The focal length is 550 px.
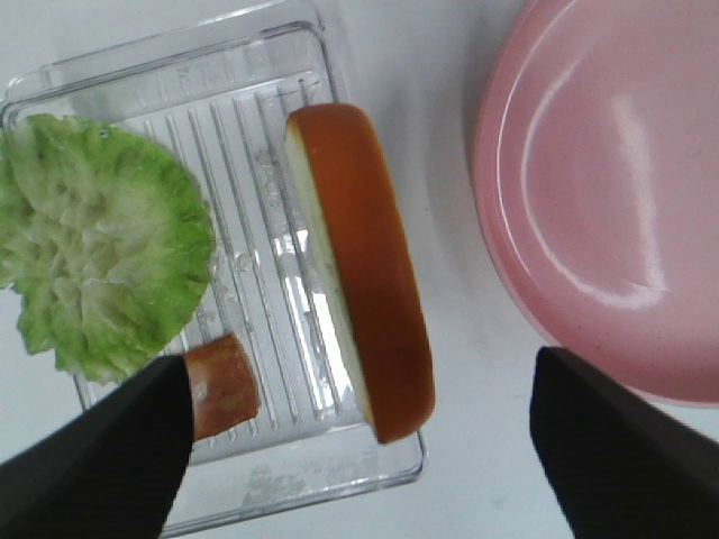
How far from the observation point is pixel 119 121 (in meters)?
0.266

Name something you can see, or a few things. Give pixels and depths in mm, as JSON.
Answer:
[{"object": "bread slice", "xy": [364, 304], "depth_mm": 128}]

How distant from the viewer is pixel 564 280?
0.261m

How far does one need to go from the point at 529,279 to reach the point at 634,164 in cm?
7.1

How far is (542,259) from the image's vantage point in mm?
259

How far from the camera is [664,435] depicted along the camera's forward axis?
3.26 inches

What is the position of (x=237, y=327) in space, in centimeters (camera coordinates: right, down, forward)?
(-5.9, 4.0, 27.2)

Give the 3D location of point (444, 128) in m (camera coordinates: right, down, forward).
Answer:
(0.041, -0.055, 0.262)

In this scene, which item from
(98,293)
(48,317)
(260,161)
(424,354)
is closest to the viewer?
(424,354)

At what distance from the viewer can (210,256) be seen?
0.269 meters

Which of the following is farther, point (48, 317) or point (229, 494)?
point (229, 494)

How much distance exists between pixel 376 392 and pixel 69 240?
0.164 meters

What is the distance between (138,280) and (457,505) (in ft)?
0.624

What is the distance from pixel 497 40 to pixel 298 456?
222 millimetres

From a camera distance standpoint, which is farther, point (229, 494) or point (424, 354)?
point (229, 494)

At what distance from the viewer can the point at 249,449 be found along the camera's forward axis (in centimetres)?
27.8

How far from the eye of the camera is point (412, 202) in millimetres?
266

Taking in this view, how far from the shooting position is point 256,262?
0.883ft
